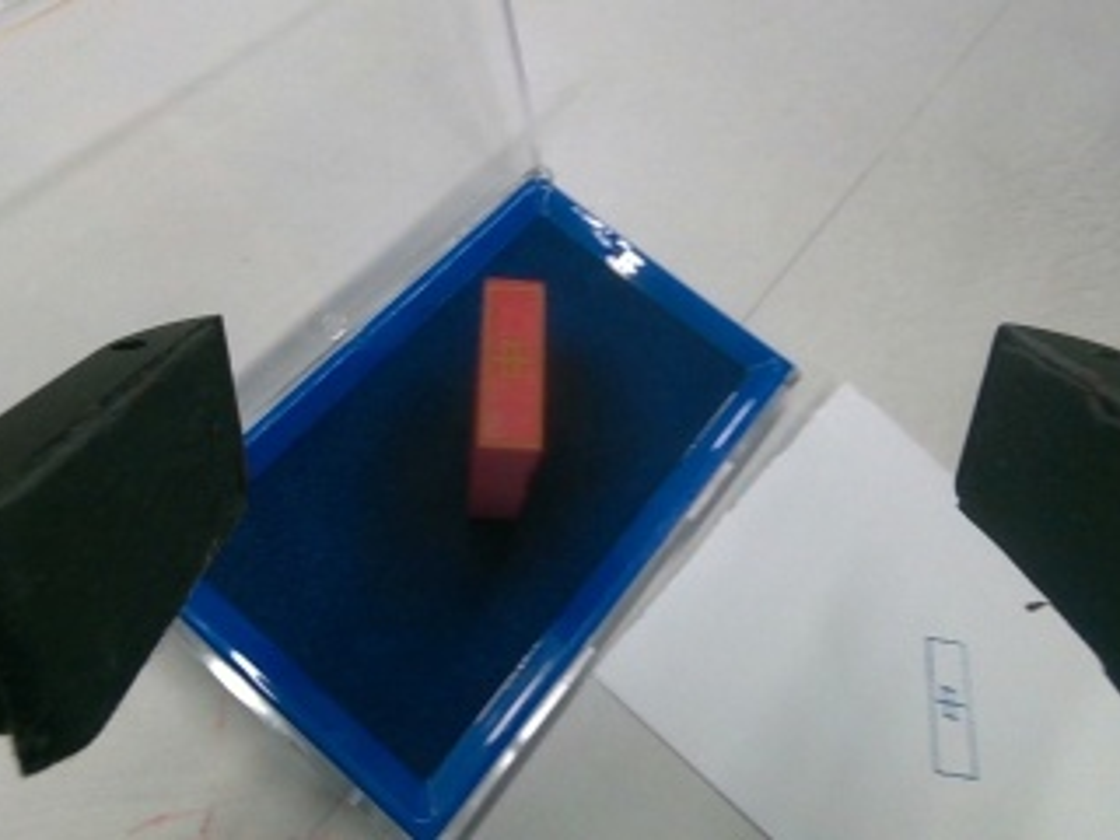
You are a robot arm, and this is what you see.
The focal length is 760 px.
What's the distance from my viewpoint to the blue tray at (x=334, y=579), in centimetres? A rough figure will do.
15 centimetres

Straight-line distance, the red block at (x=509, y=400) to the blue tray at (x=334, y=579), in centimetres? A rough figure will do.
6 centimetres

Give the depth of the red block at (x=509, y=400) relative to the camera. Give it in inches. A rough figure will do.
5 inches

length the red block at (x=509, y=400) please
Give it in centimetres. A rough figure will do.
5 centimetres

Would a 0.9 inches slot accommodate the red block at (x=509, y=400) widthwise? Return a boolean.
true

